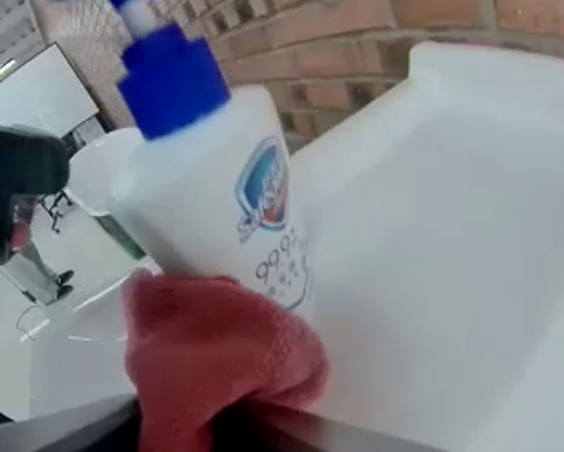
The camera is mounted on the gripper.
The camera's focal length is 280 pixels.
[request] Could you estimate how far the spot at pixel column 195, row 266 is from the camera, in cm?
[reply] approximately 9.3 cm
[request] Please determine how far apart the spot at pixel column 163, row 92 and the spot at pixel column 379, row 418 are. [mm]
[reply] approximately 148 mm
